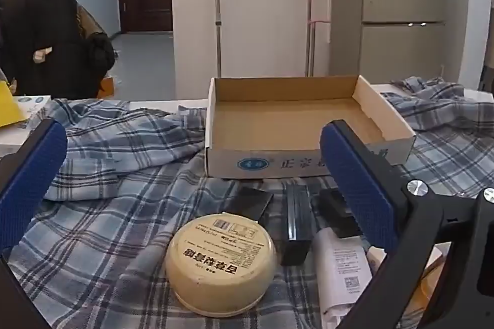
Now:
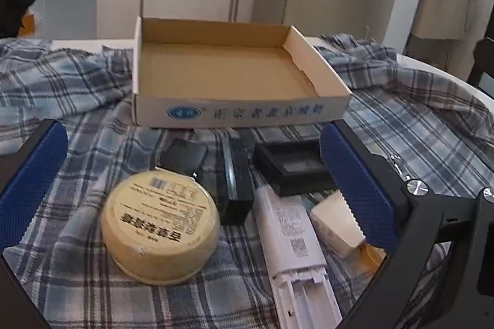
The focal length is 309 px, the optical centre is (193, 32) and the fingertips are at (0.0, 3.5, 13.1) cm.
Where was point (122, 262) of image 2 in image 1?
[181, 294]
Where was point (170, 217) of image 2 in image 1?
[229, 253]
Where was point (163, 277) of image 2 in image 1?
[218, 309]
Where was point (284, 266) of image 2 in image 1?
[335, 302]
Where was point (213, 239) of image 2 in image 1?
[268, 275]
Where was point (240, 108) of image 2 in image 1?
[307, 157]
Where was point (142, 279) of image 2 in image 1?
[199, 311]
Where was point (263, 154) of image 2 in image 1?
[326, 200]
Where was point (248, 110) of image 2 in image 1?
[314, 159]
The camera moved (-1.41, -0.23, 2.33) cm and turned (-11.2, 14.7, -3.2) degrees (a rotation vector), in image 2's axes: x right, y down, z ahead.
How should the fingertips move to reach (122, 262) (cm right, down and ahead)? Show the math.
In image 1: (181, 294)
Lens distortion: too large to triangulate
Estimated depth ~ 14.0 cm
Right of the camera ~ -4.2 cm
Down from the camera ~ 13.5 cm
From the fingertips = (right, down, depth) - fingertips = (-4.2, 13.5, 14.0) - (0.0, 3.5, 13.1) = (-4.2, 10.0, 0.9) cm
Would the fingertips close on that exact spot? no
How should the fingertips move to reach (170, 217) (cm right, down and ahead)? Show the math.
In image 1: (229, 253)
Lens distortion: too large to triangulate
Estimated depth ~ 15.2 cm
Right of the camera ~ -1.3 cm
Down from the camera ~ 10.5 cm
From the fingertips = (right, down, depth) - fingertips = (-1.3, 10.5, 15.2) - (0.0, 3.5, 13.1) = (-1.3, 7.0, 2.1) cm
Would the fingertips close on that exact spot? no
